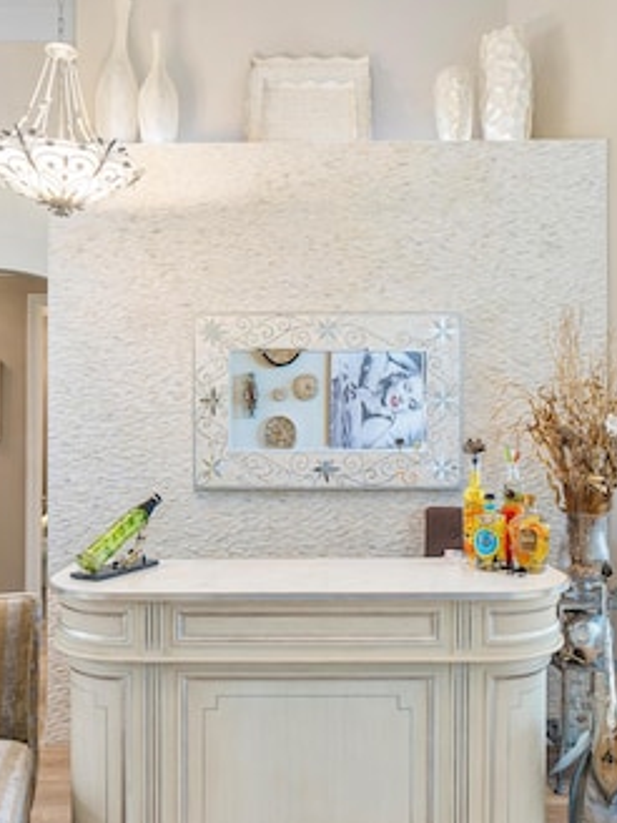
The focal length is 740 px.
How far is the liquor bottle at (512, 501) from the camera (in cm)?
213.9
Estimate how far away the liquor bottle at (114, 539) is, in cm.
206.4
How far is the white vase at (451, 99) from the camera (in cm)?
339.3
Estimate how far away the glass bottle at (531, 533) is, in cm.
207.4
